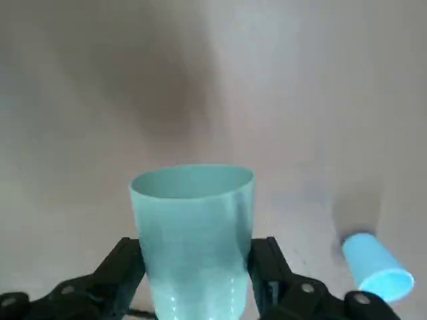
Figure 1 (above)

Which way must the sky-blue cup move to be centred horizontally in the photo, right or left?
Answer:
Left.
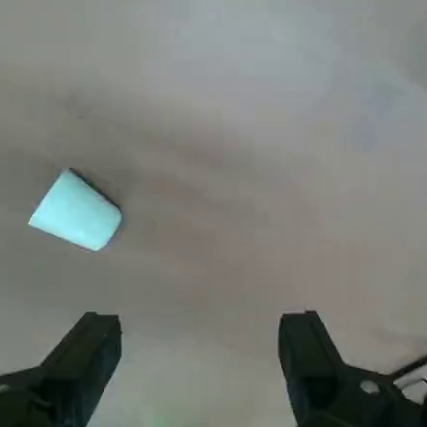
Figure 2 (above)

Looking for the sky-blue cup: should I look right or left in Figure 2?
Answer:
Left.
